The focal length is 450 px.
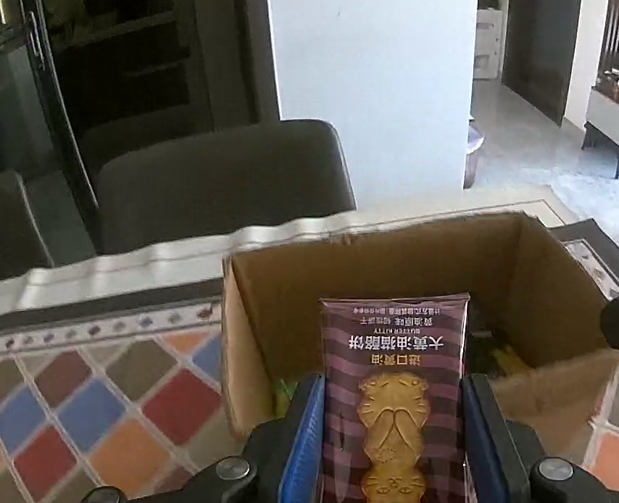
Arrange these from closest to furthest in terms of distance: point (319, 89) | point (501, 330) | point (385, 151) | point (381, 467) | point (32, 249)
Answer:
point (381, 467) < point (501, 330) < point (32, 249) < point (319, 89) < point (385, 151)

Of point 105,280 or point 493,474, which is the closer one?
point 493,474

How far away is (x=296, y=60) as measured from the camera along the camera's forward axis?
3.855ft

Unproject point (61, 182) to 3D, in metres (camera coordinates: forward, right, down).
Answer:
(1.468, -0.934, -0.260)

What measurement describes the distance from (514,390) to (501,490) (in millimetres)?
151

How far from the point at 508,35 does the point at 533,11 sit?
29.2 centimetres

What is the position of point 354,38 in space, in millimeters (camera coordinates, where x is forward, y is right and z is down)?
(1149, 106, -600)

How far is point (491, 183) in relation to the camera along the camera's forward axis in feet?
6.511

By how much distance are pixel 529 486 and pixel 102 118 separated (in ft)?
11.507

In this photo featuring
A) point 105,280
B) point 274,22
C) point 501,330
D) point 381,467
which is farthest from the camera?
point 274,22

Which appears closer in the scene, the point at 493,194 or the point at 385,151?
the point at 493,194

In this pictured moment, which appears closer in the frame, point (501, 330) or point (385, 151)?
point (501, 330)

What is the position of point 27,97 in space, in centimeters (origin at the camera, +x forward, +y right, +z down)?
(125.9, -100.5, -53.0)

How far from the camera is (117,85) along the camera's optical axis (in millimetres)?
2858

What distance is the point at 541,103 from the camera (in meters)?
2.715

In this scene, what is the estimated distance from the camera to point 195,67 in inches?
54.86

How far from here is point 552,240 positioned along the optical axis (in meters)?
0.285

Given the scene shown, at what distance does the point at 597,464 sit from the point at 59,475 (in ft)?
1.593

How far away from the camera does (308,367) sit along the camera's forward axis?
38.7 centimetres

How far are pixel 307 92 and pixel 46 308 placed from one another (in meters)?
0.949

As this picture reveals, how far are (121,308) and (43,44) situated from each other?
1.139 metres

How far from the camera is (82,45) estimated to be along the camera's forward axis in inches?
103.89

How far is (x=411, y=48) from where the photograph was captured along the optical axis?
1.175 m
